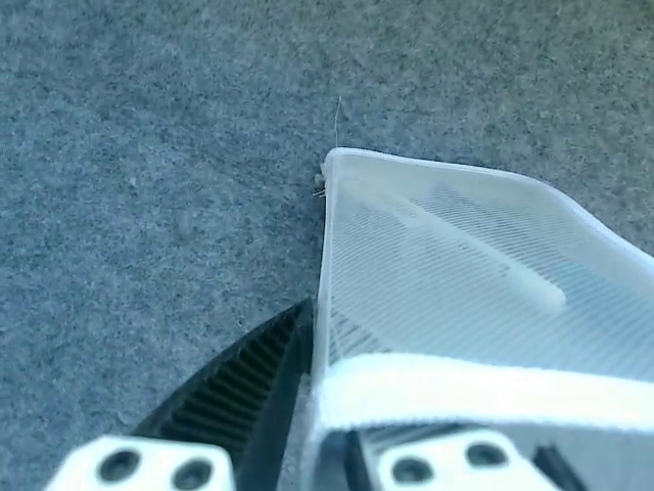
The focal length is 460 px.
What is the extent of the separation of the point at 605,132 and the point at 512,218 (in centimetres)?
8.9

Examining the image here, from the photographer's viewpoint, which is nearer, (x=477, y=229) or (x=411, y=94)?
(x=477, y=229)

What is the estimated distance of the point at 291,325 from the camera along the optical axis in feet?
0.43

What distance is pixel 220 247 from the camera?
268mm

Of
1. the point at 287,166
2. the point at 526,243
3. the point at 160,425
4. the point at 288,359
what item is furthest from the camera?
the point at 287,166

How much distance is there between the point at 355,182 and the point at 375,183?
0.01m

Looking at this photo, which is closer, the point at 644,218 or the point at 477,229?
the point at 477,229

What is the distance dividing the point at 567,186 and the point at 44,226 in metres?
0.31

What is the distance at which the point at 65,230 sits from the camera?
0.875 feet

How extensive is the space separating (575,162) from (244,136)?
200 millimetres

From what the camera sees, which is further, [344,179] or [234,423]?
[344,179]

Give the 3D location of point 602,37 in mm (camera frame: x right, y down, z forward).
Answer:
(174, -132, 290)

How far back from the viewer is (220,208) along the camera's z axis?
0.27m

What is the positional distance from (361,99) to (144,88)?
13.0cm

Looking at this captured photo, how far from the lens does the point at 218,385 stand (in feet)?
0.33

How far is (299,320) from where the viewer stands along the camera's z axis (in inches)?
5.27

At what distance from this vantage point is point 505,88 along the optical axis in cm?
28.5

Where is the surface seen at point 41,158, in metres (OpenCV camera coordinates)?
(-0.167, -0.052, 0.271)

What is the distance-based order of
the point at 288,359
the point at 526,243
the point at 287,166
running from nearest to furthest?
1. the point at 288,359
2. the point at 526,243
3. the point at 287,166

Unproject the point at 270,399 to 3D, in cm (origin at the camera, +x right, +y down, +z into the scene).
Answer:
(-1.2, 3.2, 9.8)

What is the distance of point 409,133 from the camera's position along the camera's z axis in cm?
28.0

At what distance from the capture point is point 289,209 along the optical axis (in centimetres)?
27.2

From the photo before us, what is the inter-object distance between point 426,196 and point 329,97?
86 millimetres
